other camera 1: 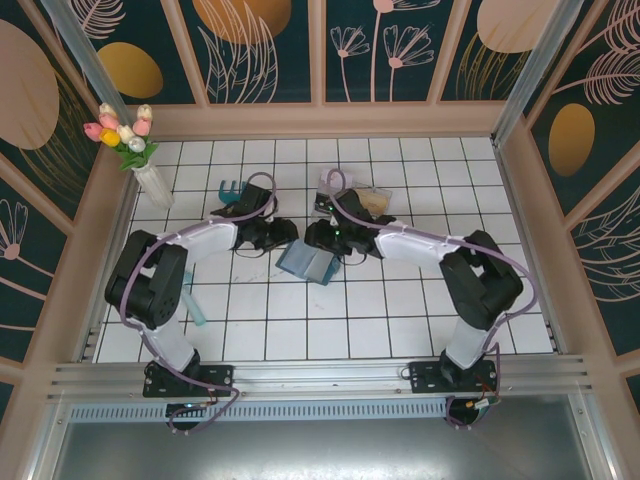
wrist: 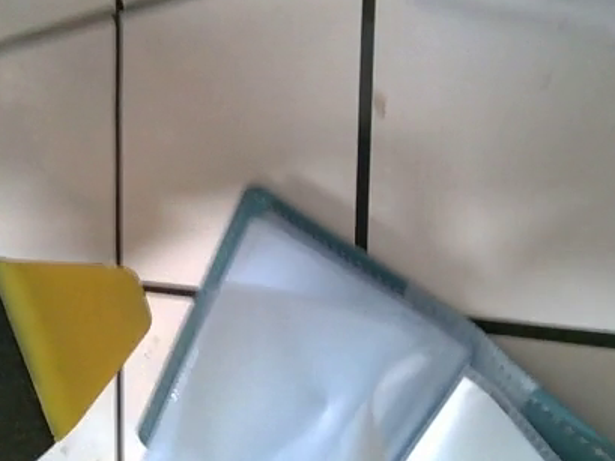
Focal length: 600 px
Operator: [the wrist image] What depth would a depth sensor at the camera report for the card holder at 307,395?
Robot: 16.1 cm
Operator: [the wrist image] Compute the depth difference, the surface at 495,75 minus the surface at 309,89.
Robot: -2.6 cm
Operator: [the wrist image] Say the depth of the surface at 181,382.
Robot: 18.6 cm
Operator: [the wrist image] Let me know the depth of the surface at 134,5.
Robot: 21.2 cm
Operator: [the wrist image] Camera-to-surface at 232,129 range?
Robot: 18.9 cm
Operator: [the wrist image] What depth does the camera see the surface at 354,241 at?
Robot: 16.6 cm
